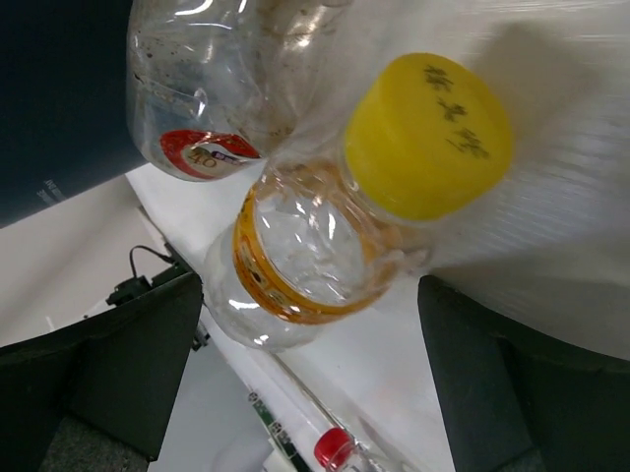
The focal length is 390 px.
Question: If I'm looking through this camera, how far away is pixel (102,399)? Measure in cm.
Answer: 8cm

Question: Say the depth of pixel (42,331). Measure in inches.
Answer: 36in

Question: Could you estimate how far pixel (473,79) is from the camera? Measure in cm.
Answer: 8cm

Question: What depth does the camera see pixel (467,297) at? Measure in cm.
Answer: 11cm

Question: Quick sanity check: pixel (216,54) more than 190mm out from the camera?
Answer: nope

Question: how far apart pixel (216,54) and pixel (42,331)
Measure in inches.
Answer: 42in

